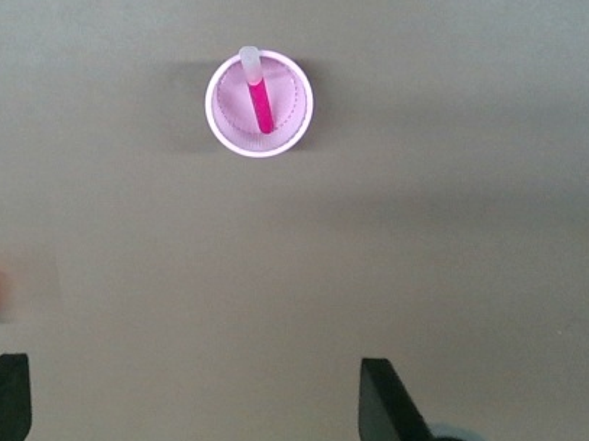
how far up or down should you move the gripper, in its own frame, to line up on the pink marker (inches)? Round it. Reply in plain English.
It's 5 inches up.
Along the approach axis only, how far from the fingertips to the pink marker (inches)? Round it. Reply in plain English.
Looks like 12 inches.
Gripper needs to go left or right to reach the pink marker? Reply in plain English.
Easy: right.
